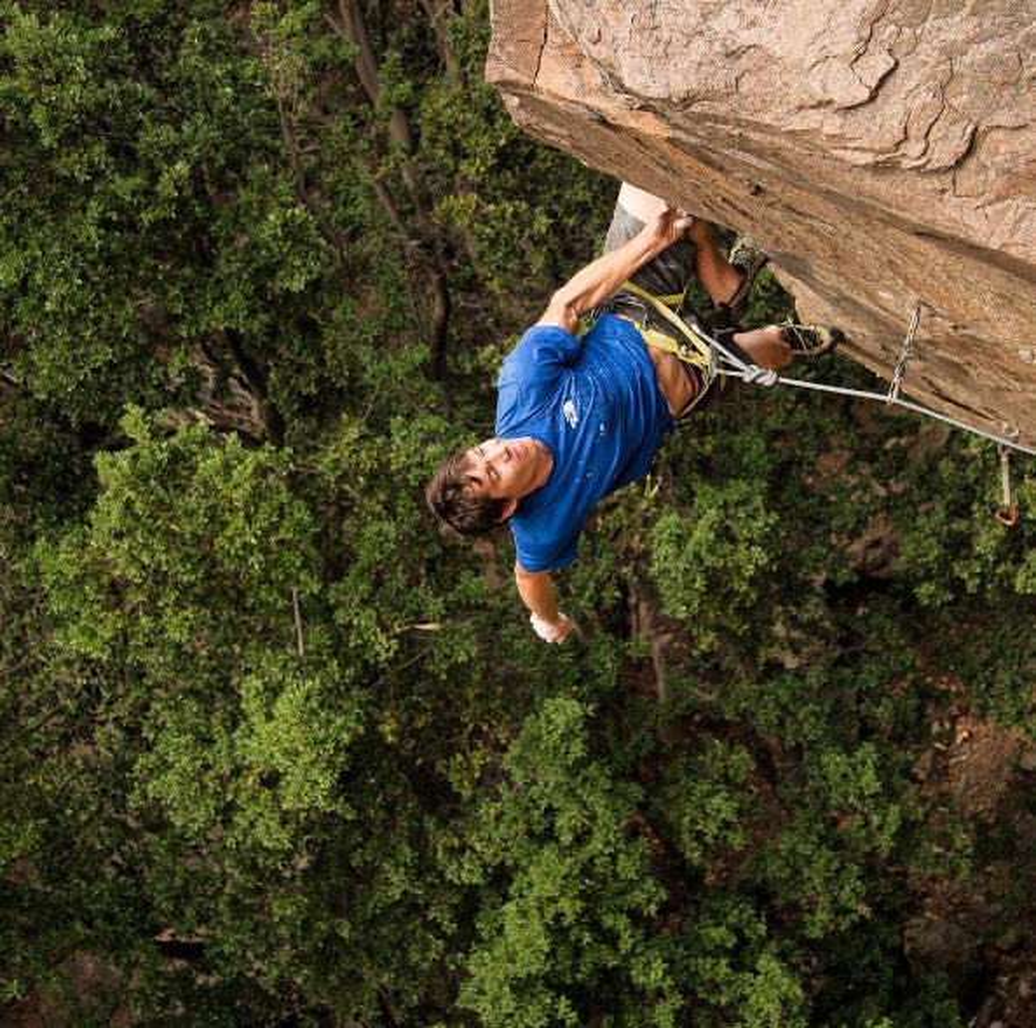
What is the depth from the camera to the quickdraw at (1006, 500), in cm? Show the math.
Edge pixels: (1006, 444), (1006, 527)
True span parallel to the image plane ≈ 31.6 cm
Apparent span = 527 - 444 = 83 px
Focal length ≈ 1570 px
Distance from the camera = focal length · true span / apparent span = 1570 · 31.6 / 83 = 597.7 cm
